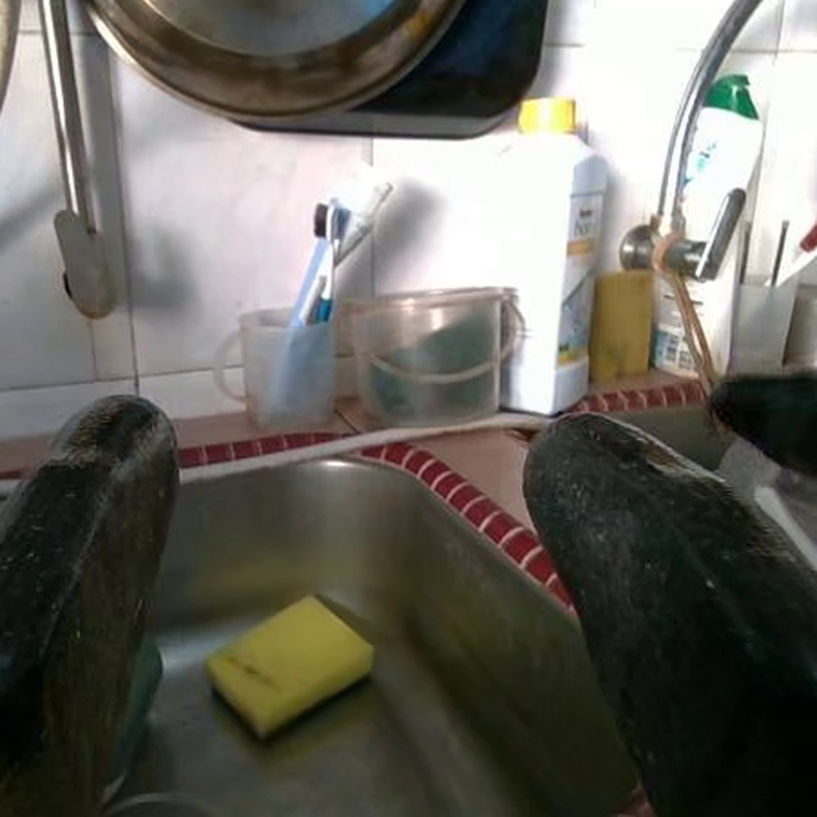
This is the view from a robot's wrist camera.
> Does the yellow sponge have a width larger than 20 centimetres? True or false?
False.
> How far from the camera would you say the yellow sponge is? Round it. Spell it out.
Forty-seven centimetres.
